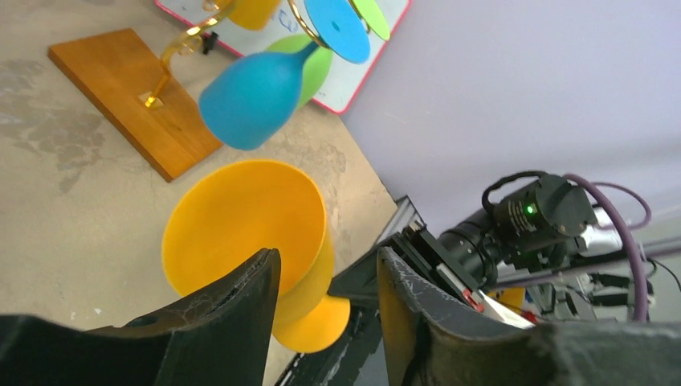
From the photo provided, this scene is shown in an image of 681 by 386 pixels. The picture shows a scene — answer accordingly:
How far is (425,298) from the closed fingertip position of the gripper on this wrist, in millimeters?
66

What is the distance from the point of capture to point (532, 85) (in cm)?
71.1

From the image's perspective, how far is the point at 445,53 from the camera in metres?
0.743

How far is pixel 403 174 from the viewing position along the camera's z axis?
927 millimetres

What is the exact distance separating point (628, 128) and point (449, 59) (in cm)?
38.4

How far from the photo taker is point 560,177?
300mm

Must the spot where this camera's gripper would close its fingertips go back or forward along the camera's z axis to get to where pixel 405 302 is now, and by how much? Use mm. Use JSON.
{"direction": "back", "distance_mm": 63}

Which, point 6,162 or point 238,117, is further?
point 6,162

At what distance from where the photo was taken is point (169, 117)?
50.0 centimetres

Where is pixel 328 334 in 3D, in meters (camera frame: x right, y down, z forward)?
(-0.014, 0.117, 0.292)

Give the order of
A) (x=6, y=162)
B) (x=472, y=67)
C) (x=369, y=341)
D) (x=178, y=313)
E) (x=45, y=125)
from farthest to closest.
(x=472, y=67) > (x=369, y=341) > (x=45, y=125) > (x=6, y=162) > (x=178, y=313)

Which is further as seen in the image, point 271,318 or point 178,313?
point 271,318

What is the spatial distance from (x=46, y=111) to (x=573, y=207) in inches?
22.71

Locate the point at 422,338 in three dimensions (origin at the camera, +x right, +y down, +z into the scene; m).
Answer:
(0.015, 0.027, 0.065)

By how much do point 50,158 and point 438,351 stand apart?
0.498 metres

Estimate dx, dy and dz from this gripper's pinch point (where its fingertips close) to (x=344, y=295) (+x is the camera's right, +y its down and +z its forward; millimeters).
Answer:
(6, 62, 156)

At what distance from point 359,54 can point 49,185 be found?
0.376 metres

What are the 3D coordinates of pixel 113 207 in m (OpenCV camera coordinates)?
(-0.288, 0.013, 0.425)

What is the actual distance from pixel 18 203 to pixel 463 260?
1.512ft

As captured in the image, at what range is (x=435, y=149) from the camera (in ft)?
2.811

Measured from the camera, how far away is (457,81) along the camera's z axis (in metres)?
0.762

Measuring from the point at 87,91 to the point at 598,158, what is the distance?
921 millimetres

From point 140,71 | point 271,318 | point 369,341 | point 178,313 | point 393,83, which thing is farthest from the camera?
point 393,83

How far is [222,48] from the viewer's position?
0.648 m

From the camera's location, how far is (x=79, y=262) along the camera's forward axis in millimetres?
381

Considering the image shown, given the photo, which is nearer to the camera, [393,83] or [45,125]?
[45,125]

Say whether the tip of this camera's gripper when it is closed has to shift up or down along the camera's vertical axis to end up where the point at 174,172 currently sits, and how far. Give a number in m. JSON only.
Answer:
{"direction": "up", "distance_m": 0.058}
